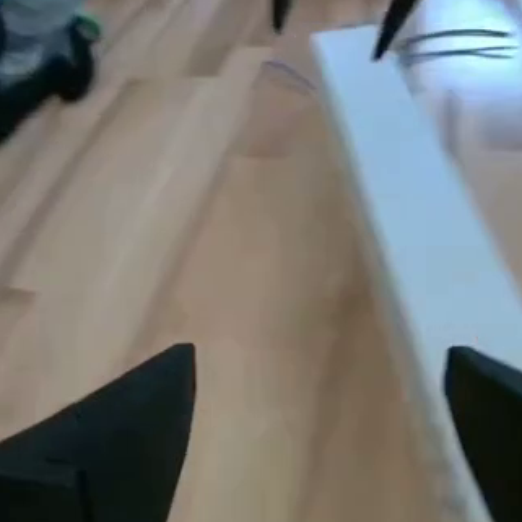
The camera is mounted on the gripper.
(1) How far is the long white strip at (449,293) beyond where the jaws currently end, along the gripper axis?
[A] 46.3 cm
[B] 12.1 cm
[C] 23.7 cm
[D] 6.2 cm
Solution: B
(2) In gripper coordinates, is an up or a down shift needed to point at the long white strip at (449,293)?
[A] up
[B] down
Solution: B
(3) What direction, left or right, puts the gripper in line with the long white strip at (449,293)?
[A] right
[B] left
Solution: A
